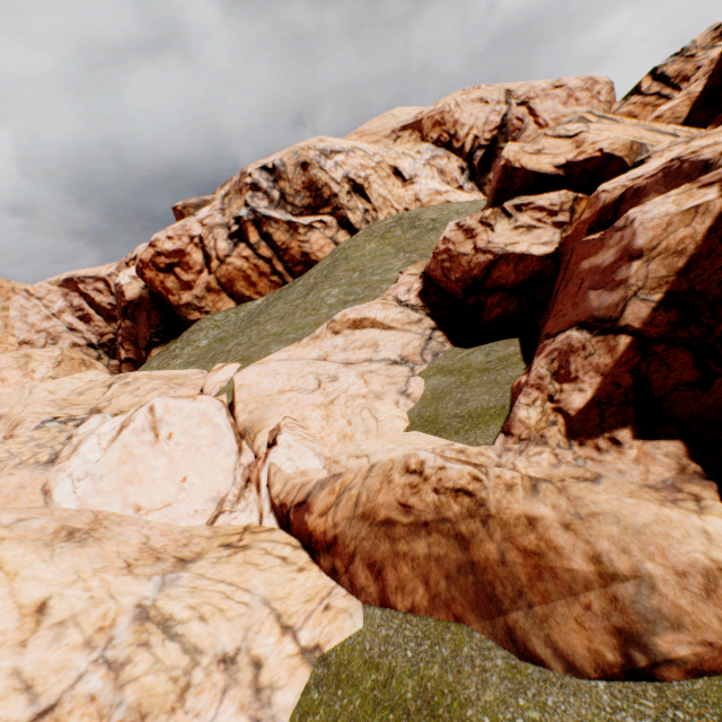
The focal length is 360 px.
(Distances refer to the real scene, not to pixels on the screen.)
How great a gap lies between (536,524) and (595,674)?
1432 millimetres

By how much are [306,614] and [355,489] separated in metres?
2.10

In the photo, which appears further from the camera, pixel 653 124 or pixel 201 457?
pixel 653 124

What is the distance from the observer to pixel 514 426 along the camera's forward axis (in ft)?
24.6

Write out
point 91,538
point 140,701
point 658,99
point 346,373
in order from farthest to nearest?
point 658,99 > point 346,373 > point 91,538 > point 140,701

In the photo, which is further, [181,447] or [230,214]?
[230,214]

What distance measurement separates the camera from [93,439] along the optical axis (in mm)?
9000

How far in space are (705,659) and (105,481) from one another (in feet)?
34.4

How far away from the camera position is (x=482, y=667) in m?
4.22

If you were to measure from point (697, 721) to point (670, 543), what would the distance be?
1.44 metres

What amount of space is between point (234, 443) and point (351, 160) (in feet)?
137

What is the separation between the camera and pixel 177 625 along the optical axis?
523 cm

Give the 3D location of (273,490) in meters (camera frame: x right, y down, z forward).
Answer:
(-2.05, 3.02, 8.45)

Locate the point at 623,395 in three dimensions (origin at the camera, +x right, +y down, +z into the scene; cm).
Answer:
(455, 60, 627)

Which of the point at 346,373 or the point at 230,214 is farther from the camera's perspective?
the point at 230,214

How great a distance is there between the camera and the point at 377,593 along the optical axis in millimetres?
5758

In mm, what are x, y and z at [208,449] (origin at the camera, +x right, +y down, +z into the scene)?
(-3986, 2309, 9414)

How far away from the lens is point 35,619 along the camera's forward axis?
4680mm

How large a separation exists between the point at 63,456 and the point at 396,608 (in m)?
8.60

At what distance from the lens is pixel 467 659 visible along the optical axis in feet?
14.3

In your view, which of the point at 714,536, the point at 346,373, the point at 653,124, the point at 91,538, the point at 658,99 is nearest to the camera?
the point at 714,536

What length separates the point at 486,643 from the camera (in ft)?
14.5

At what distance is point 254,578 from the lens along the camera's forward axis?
6391 mm
